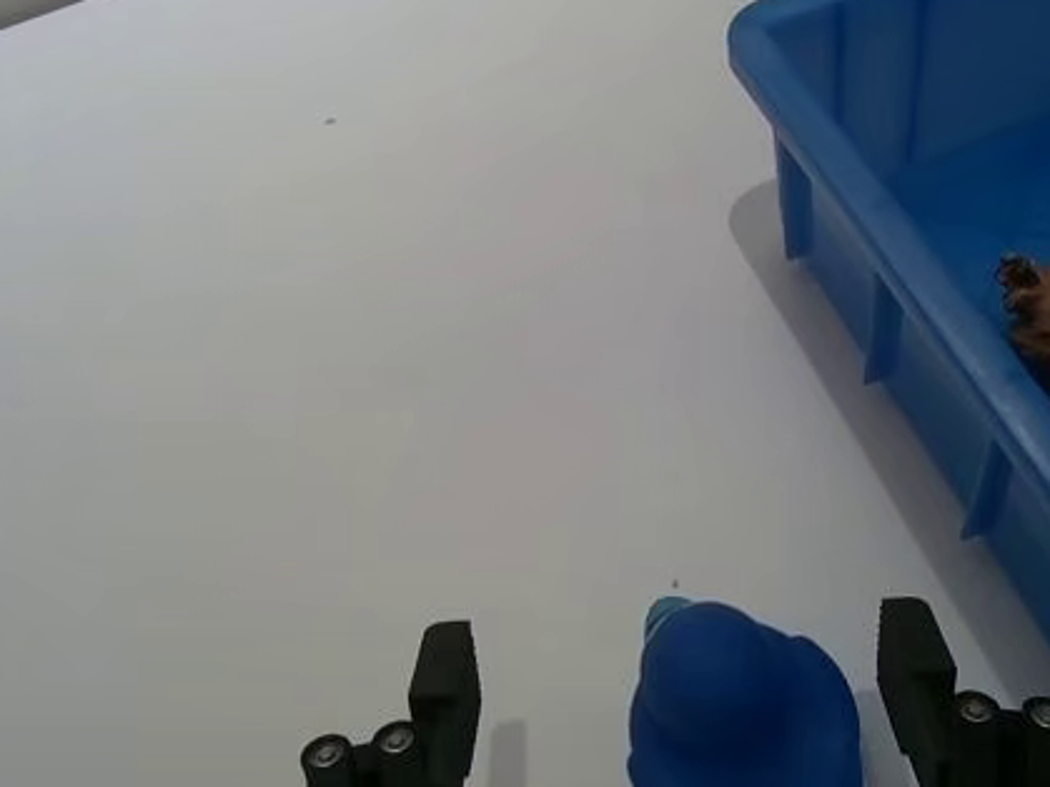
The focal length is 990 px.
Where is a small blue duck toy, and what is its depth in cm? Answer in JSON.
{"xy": [745, 715], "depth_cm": 16.8}
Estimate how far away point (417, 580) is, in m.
0.236
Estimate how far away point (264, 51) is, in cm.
37.4
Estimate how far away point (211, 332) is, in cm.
29.2
